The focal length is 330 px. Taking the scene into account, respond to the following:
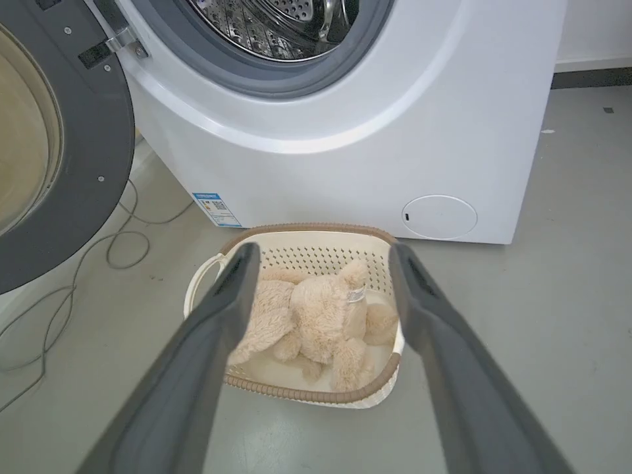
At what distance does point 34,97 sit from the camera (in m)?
0.37

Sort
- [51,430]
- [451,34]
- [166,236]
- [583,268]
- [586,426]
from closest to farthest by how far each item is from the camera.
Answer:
[451,34]
[586,426]
[583,268]
[51,430]
[166,236]

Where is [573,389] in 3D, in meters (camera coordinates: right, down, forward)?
(0.328, 0.195, 0.403)

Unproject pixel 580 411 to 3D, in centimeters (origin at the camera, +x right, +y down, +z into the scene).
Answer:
(32.6, 21.5, 38.6)

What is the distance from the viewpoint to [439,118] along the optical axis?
0.38 metres

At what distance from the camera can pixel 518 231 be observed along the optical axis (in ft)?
1.85

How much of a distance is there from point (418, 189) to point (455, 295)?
0.609ft

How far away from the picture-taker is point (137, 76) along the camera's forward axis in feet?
1.56

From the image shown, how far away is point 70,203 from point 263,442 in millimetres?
437

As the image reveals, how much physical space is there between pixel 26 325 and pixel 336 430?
2.729 ft

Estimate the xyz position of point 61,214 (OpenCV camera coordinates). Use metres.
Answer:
(-0.356, -0.031, 0.444)

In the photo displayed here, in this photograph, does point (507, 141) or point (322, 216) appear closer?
point (507, 141)

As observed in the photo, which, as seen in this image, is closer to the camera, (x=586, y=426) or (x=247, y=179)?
(x=586, y=426)

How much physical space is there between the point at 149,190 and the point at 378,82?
0.90m

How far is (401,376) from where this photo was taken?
0.47 m

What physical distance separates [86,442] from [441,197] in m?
0.71

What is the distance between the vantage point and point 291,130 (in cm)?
48.2

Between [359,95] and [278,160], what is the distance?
16.8 cm

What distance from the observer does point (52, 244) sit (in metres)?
0.45

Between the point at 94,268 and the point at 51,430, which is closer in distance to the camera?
the point at 51,430

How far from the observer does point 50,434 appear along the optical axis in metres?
0.58

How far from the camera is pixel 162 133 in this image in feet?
1.82

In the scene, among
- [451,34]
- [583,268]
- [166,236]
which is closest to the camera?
[451,34]
